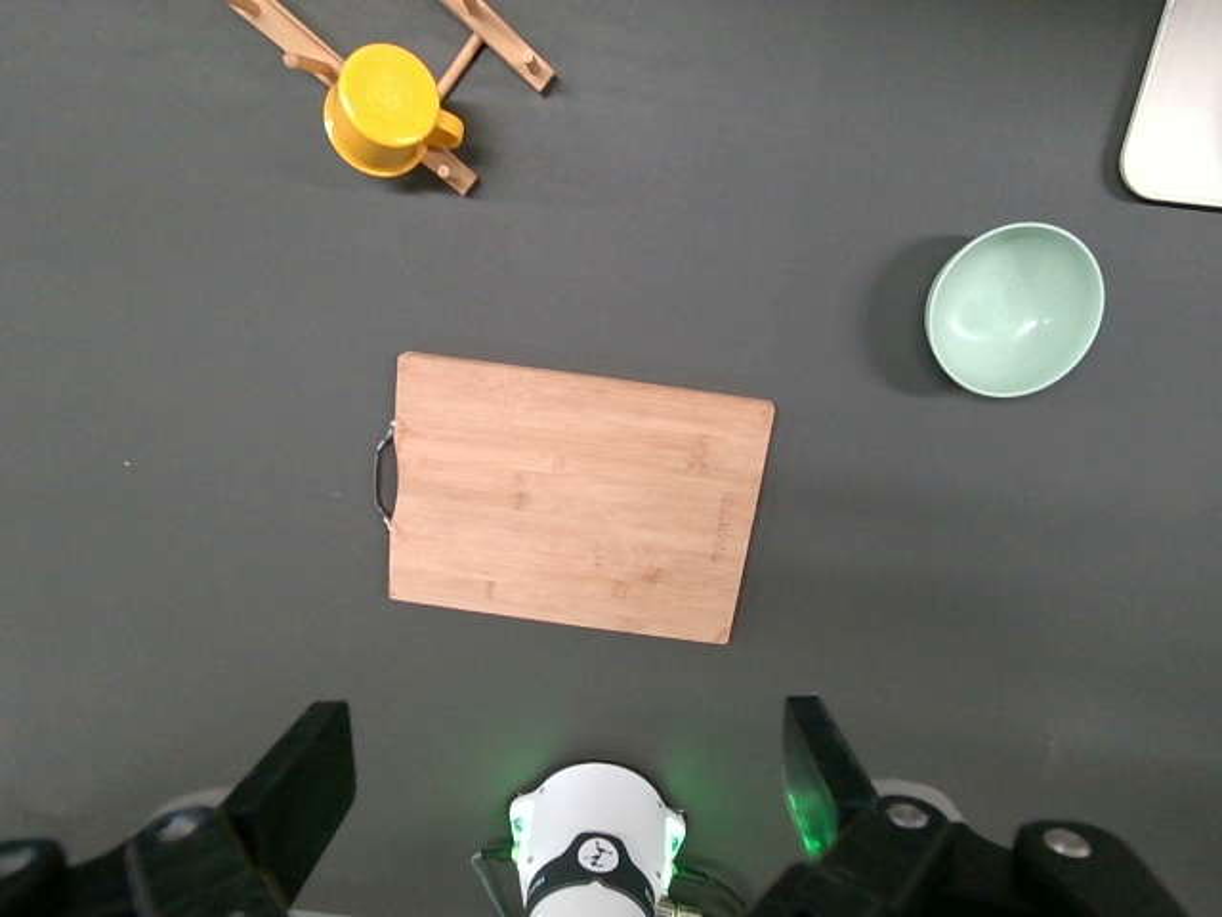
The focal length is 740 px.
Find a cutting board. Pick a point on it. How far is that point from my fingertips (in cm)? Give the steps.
Where the fingertips would meet: at (570, 746), depth ≈ 16.4 cm
Cutting board: at (573, 497), depth ≈ 67.3 cm
Ahead = object depth - fingertip depth = 67.3 - 16.4 = 50.9 cm
Right of the fingertips ≈ -2.9 cm
Down from the fingertips ≈ -3.4 cm
Total distance = √(ahead² + right² + down²) = √(50.9² + (-2.9)² + (-3.4)²) = 51.1 cm
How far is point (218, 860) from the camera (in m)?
0.096
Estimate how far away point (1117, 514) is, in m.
0.672
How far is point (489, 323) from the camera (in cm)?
64.2
